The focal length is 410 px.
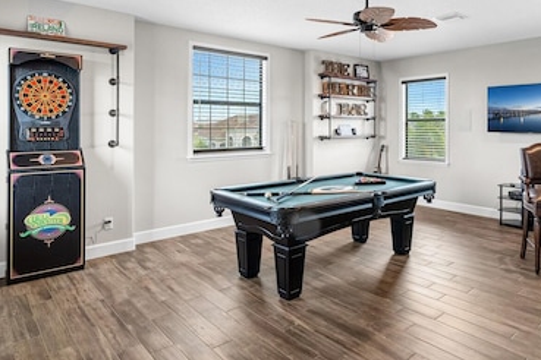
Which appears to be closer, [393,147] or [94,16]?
[94,16]

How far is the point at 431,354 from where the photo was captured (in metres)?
2.53

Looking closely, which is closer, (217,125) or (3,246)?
(3,246)

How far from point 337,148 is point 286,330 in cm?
437

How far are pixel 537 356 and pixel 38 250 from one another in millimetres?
4115

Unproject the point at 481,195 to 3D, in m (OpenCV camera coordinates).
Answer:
(3.27, 0.23, 6.03)

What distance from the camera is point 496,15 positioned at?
4140 mm

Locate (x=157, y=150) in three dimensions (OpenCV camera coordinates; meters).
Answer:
(-1.37, -0.40, 5.23)

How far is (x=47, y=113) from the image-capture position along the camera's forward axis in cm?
414

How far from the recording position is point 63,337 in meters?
3.03

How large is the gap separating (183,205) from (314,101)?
2564 millimetres

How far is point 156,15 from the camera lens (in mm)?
4595

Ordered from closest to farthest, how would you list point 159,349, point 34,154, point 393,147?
1. point 159,349
2. point 34,154
3. point 393,147

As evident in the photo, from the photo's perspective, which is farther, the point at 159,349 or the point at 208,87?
the point at 208,87

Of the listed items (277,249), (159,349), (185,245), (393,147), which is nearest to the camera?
(159,349)

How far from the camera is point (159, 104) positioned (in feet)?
16.9

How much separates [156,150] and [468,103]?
4660 mm

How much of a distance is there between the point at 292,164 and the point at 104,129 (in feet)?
9.34

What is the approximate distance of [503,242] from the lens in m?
4.68

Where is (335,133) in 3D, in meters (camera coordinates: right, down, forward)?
(1.11, -0.80, 6.75)

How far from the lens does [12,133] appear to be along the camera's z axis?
404 cm

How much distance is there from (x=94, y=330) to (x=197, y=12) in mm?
3195

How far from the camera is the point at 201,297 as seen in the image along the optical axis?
3543mm
